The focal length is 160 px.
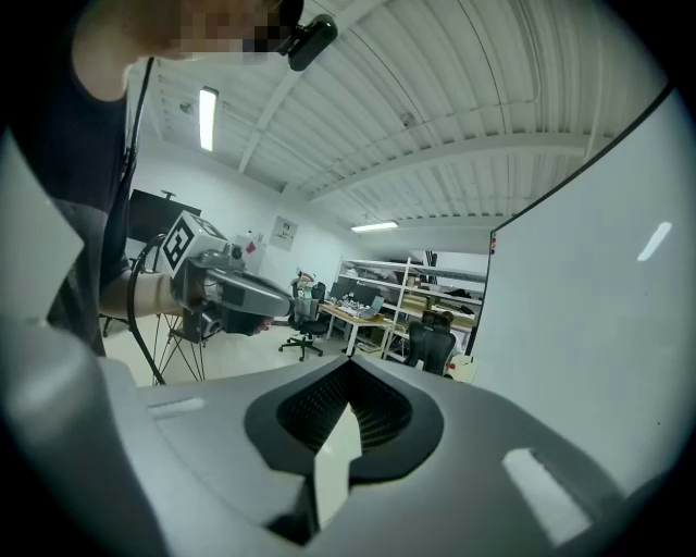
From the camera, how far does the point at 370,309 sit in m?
2.69

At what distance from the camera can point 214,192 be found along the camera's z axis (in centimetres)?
218.5

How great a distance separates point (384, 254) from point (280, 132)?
145.32 inches

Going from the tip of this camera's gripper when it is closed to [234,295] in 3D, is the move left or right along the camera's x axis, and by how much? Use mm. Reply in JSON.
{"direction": "left", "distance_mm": 119}

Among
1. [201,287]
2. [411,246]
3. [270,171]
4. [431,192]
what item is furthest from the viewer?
[411,246]

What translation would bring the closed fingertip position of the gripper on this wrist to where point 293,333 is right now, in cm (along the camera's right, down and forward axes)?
(-107.6, 103.1, 280.2)

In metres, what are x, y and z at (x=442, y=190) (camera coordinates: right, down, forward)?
(1.374, -1.280, 2.086)

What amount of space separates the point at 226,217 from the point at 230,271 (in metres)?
3.15

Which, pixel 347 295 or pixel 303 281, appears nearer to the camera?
pixel 303 281

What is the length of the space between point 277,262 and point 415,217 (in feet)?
9.59

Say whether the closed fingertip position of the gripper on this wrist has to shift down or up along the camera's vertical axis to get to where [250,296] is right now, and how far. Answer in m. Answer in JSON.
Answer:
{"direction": "up", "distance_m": 0.032}

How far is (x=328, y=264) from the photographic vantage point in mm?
3892

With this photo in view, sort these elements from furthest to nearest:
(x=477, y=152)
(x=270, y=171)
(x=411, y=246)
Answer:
(x=411, y=246) → (x=270, y=171) → (x=477, y=152)

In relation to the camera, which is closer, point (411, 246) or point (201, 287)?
point (201, 287)

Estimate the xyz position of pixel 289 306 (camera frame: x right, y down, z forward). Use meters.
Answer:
(-0.068, 0.034, 0.176)

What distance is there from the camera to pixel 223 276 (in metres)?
0.16

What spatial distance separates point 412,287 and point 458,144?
7.362 ft

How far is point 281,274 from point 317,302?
103.5cm

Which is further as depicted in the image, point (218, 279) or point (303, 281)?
point (303, 281)

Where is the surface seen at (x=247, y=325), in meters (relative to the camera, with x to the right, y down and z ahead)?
(-0.138, 0.067, 0.194)

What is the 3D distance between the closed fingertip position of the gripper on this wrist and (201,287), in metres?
0.18

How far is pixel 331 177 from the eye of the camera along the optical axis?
8.359 feet

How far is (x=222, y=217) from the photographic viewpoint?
2326 mm

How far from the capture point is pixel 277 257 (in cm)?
300.1

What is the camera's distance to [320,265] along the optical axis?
3.71 metres

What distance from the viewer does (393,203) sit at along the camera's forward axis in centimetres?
290.1

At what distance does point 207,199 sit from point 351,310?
126.42 inches
